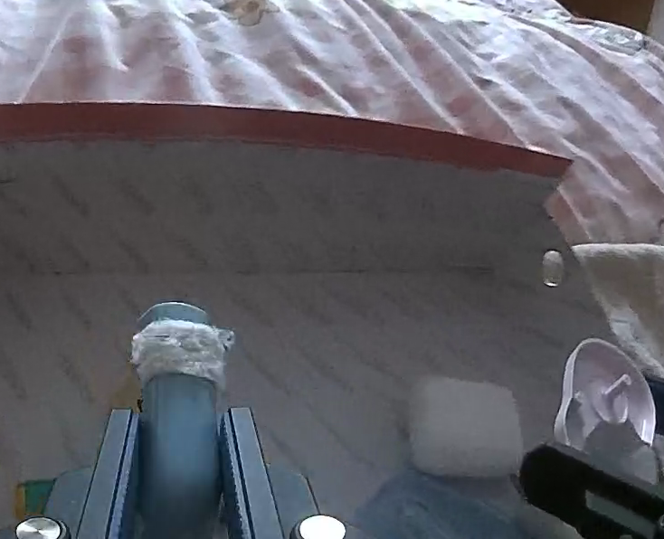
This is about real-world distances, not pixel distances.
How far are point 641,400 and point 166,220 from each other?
0.20 metres

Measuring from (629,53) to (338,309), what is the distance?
834mm

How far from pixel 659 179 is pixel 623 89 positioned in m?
0.22

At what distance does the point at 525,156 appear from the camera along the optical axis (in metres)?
0.24

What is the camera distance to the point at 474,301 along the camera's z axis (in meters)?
0.29

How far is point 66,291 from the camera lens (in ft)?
0.73

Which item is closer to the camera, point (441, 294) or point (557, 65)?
point (441, 294)

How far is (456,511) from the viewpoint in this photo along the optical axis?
19.8 cm

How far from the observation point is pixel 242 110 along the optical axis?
0.634 ft

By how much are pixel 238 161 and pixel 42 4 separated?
1.077 ft

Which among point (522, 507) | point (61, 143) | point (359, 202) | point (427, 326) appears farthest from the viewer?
point (427, 326)

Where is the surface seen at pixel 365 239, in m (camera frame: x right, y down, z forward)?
(0.016, -0.014, 0.266)

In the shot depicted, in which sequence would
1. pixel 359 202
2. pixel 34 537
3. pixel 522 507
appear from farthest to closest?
pixel 359 202, pixel 522 507, pixel 34 537

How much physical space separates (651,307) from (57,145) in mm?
382

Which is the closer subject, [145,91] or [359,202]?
[359,202]

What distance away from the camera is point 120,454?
0.306 ft

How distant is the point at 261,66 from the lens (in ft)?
1.28

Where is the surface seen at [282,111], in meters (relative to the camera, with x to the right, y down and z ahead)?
(-0.016, -0.058, 0.198)

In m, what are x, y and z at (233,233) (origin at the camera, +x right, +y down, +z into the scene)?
(-0.043, -0.016, 0.240)

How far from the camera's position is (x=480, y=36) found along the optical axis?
55.8cm

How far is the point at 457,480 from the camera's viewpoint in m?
0.21

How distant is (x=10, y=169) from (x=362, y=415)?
171 millimetres

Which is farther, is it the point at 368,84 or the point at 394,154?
the point at 368,84
